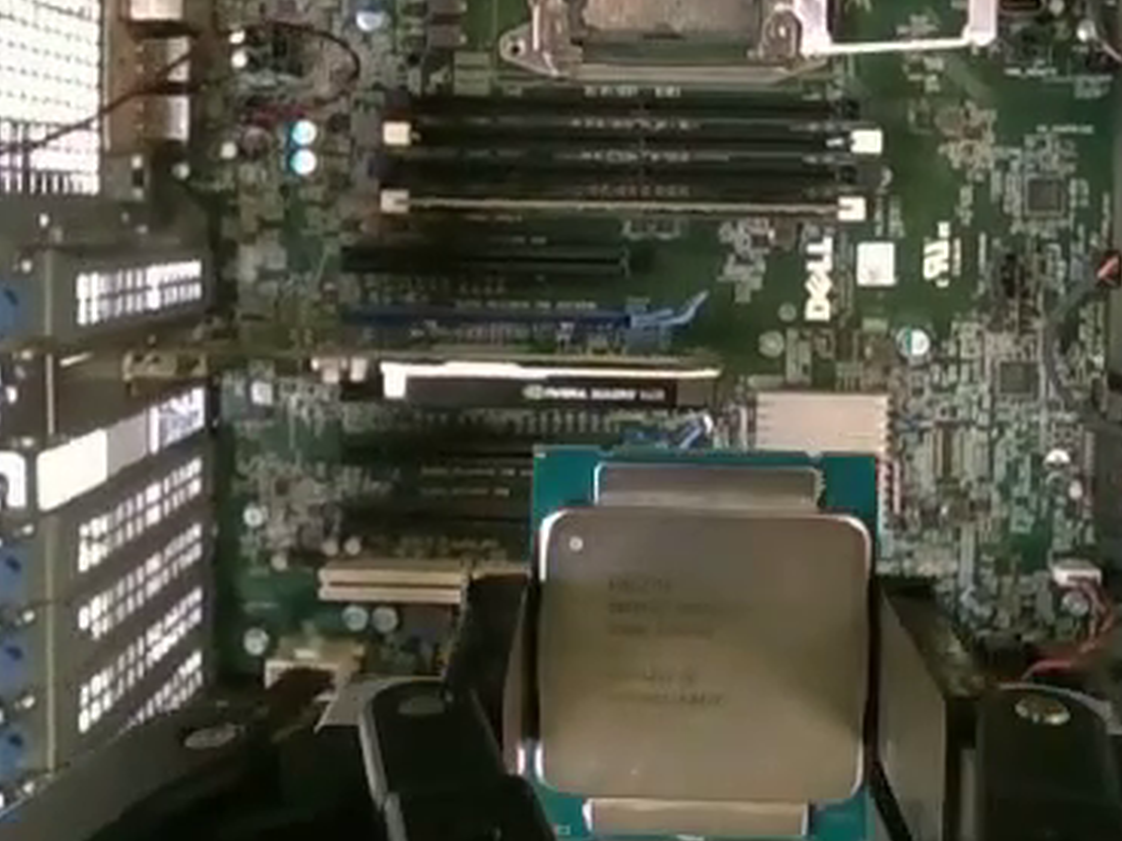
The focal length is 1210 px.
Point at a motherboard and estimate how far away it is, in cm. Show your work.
Location: (657, 77)
Edges: (184, 170), (1111, 170)
Apparent span = 1111 - 184 = 927 px
Real span ≈ 29.5 cm
Distance = focal length * real span / apparent span = 1210 * 29.5 / 927 = 38.5 cm
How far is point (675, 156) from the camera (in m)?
0.382
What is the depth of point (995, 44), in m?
0.382
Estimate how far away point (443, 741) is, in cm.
10.5
